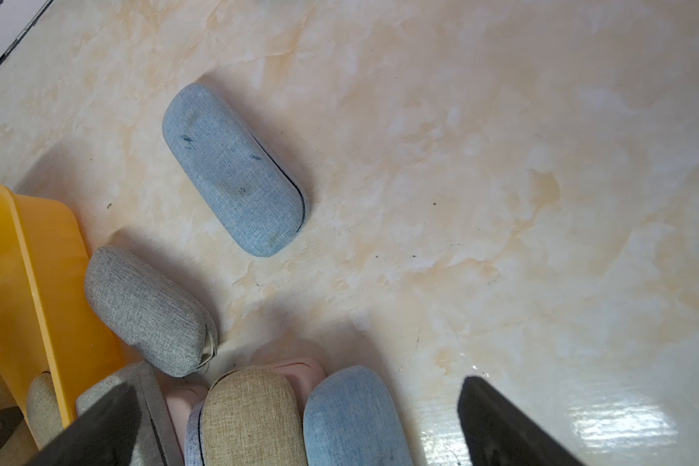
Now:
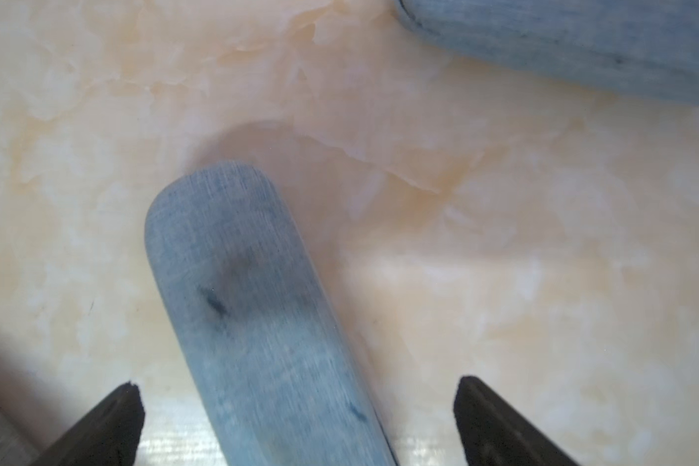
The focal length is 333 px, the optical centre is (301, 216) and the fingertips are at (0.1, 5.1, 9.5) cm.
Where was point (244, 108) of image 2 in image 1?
[199, 70]
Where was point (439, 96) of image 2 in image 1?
[277, 5]
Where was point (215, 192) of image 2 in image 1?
[180, 99]
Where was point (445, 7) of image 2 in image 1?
out of view
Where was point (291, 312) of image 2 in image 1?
[217, 128]
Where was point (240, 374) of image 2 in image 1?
[202, 162]
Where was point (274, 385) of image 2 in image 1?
[217, 161]
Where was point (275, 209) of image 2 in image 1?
[204, 92]
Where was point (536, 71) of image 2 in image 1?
out of view
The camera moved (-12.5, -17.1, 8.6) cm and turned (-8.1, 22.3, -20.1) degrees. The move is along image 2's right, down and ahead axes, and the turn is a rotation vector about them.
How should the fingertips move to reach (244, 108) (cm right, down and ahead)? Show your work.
In image 1: (199, 70)
Lens distortion: small
Without the rotation = (199, 70) rotated by (8.1, -22.3, 20.1) degrees = (104, -90)
Parallax in y = -90 − 108 = -198 px
Pixels from centre = -90 − 216 = -306 px
Depth = (focal length × move down − pixels from centre × move ahead) ÷ parallax = (333 × (-17.1) − (-306) × 8.6) ÷ (-198) = (-5694.3 − (-2631.6)) ÷ (-198) = -3062.7 ÷ (-198) = 15.5 cm
Right of the camera ≈ -2.7 cm
Down from the camera ≈ -4.7 cm
Offset = (right, down, depth) − fingertips = (-2.7, -4.7, 15.5) − (0.1, 5.1, 9.5) = (-2.8, -9.8, 6.0) cm
Between the fingers? no
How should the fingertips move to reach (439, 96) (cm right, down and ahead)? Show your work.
In image 1: (277, 5)
Lens distortion: small
Without the rotation = (277, 5) rotated by (8.1, -22.3, 20.1) degrees = (230, -104)
Parallax in x = 230 − 439 = -209 px
Pixels from centre = 230 − 301 = -71 px
Depth = (focal length × move right − pixels from centre × move ahead) ÷ parallax = (333 × (-12.5) − (-71) × 8.6) ÷ (-209) = (-4162.5 − (-610.6)) ÷ (-209) = -3551.9 ÷ (-209) = 17.0 cm
Right of the camera ≈ 7.0 cm
Down from the camera ≈ -5.7 cm
Offset = (right, down, depth) − fingertips = (7.0, -5.7, 17.0) − (0.1, 5.1, 9.5) = (6.9, -10.8, 7.5) cm
Between the fingers? no
